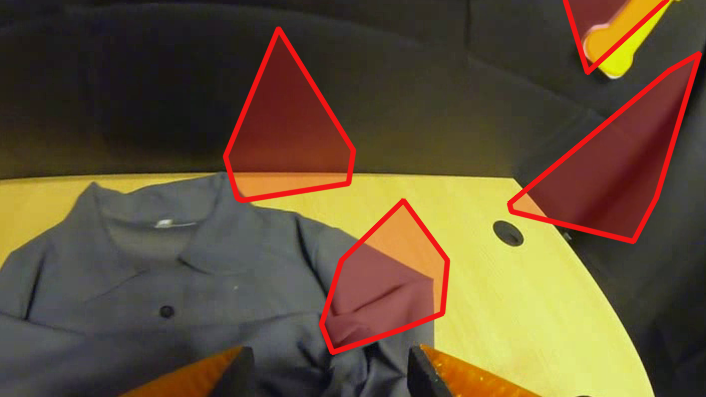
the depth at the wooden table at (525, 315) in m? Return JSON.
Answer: {"estimate_m": 0.325}
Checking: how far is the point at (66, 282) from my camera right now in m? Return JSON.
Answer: {"estimate_m": 0.213}
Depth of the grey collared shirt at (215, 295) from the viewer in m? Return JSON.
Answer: {"estimate_m": 0.260}
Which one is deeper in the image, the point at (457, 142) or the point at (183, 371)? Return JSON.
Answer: {"estimate": "point at (457, 142)"}
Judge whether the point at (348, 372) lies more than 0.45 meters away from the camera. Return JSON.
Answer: {"estimate": false}
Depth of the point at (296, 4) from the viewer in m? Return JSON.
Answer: {"estimate_m": 0.188}
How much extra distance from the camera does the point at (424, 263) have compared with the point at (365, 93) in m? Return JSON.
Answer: {"estimate_m": 0.068}
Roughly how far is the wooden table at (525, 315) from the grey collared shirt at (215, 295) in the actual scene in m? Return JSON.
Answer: {"estimate_m": 0.348}
